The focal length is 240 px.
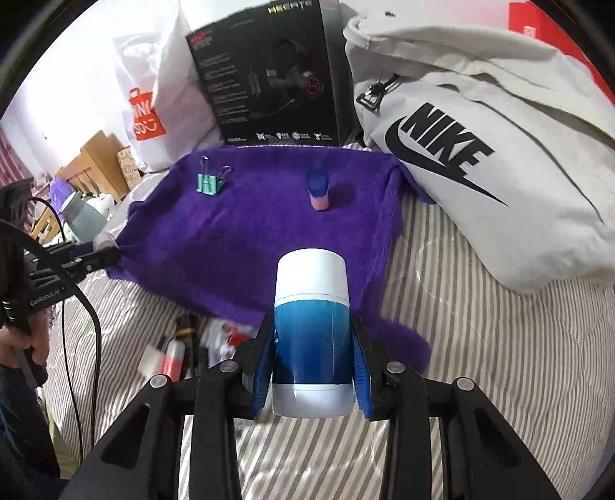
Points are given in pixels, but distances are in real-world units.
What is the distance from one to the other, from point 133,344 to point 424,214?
1.136 feet

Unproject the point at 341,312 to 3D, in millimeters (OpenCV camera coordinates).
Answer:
(13, 22, 99)

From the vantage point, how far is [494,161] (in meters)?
0.121

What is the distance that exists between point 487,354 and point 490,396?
0.036m

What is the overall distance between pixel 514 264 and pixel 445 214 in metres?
0.098

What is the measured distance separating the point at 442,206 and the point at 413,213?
0.113 ft

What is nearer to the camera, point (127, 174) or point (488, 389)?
point (488, 389)

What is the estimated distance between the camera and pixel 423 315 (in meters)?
0.171

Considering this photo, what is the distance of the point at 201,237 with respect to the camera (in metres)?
0.252

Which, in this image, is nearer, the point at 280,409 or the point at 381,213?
the point at 280,409

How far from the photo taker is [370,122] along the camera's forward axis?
243 millimetres

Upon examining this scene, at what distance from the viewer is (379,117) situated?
8.82 inches

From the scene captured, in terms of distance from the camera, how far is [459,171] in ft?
0.508

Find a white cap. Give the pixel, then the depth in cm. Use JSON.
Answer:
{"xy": [312, 277], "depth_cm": 10.2}

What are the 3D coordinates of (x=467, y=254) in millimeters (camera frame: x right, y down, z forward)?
(149, -7, 191)

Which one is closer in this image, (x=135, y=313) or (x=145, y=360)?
(x=145, y=360)

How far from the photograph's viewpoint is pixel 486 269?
180 mm

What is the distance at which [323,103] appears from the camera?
0.261 m
